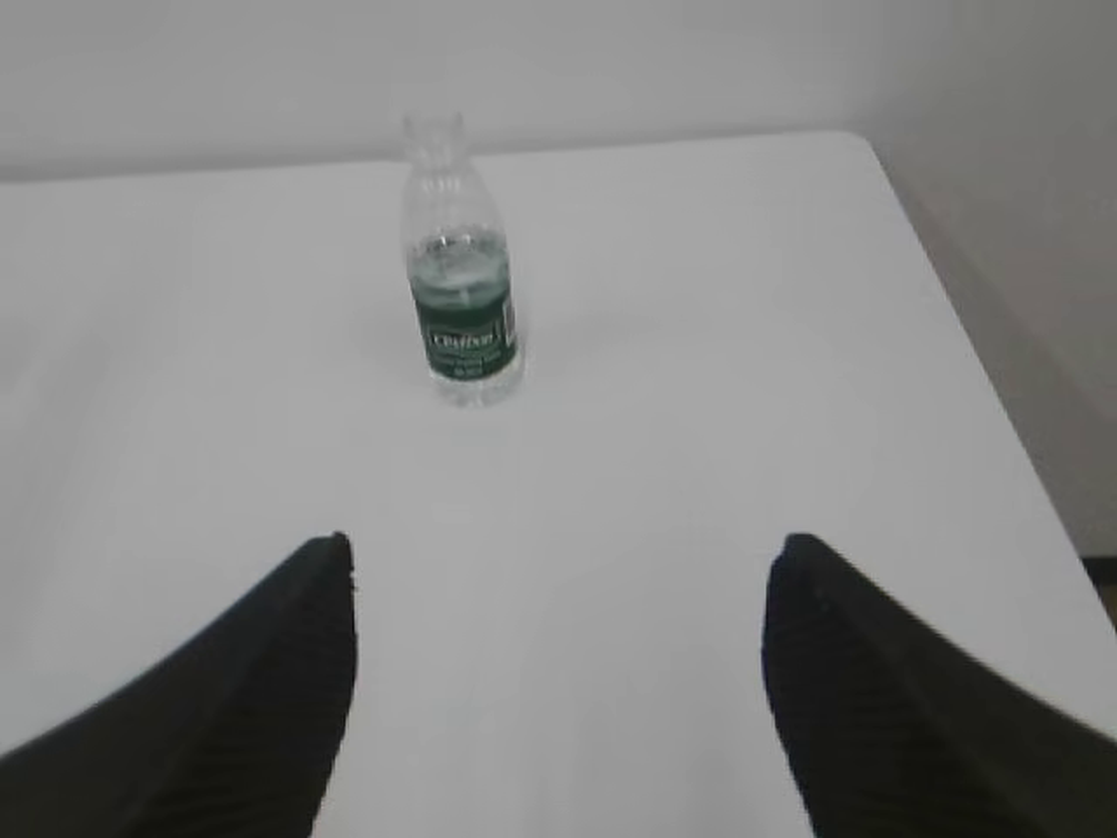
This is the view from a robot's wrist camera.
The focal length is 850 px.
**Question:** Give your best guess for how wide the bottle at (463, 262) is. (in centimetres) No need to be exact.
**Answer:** 6 cm

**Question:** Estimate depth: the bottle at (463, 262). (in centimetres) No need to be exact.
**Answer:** 45 cm

